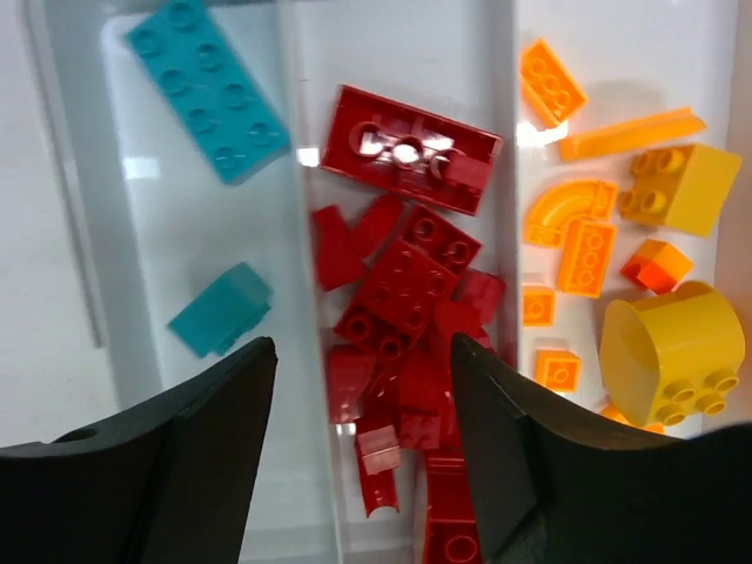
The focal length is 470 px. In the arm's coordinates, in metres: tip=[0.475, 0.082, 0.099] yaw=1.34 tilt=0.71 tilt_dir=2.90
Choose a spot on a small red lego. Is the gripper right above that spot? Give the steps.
Small red lego: pixel (350, 367)
Spot straight below the gripper: (365, 316)
Error right in the image ~ -0.007 m
Error up in the image ~ -0.023 m
Image right, in the arm's axes = (cos(yaw), sin(yaw)) = (cos(1.34), sin(1.34)) = (0.229, 0.973)
Image up, in the arm's axes = (-sin(yaw), cos(yaw)) = (-0.973, 0.229)
Move = error right * image right + error up * image up = -0.007 * (0.229, 0.973) + (-0.023) * (-0.973, 0.229) = (0.021, -0.012) m
Goal = tip + move = (0.475, 0.082) + (0.021, -0.012) = (0.496, 0.070) m
Distance to move = sqrt(0.021**2 + (-0.012)**2) = 0.024 m
Lined up (within 0.02 m)? 0.024 >= 0.02, so no
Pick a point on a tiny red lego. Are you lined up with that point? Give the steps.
Tiny red lego: pixel (341, 267)
Spot straight below the gripper: (365, 316)
Error right in the image ~ -0.010 m
Error up in the image ~ 0.020 m
Image right, in the arm's axes = (cos(yaw), sin(yaw)) = (cos(1.34), sin(1.34)) = (0.229, 0.973)
Image up, in the arm's axes = (-sin(yaw), cos(yaw)) = (-0.973, 0.229)
Move = error right * image right + error up * image up = -0.010 * (0.229, 0.973) + 0.020 * (-0.973, 0.229) = (-0.022, -0.005) m
Goal = tip + move = (0.475, 0.082) + (-0.022, -0.005) = (0.453, 0.077) m
Distance to move = sqrt((-0.022)**2 + (-0.005)**2) = 0.023 m
Lined up (within 0.02 m)? 0.023 >= 0.02, so no
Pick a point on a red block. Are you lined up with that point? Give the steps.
Red block: pixel (397, 147)
Spot straight below the gripper: (365, 316)
Error right in the image ~ 0.013 m
Error up in the image ~ 0.066 m
Image right, in the arm's axes = (cos(yaw), sin(yaw)) = (cos(1.34), sin(1.34)) = (0.229, 0.973)
Image up, in the arm's axes = (-sin(yaw), cos(yaw)) = (-0.973, 0.229)
Move = error right * image right + error up * image up = 0.013 * (0.229, 0.973) + 0.066 * (-0.973, 0.229) = (-0.061, 0.028) m
Goal = tip + move = (0.475, 0.082) + (-0.061, 0.028) = (0.414, 0.110) m
Distance to move = sqrt((-0.061)**2 + 0.028**2) = 0.067 m
Lined up (within 0.02 m)? 0.067 >= 0.02, so no
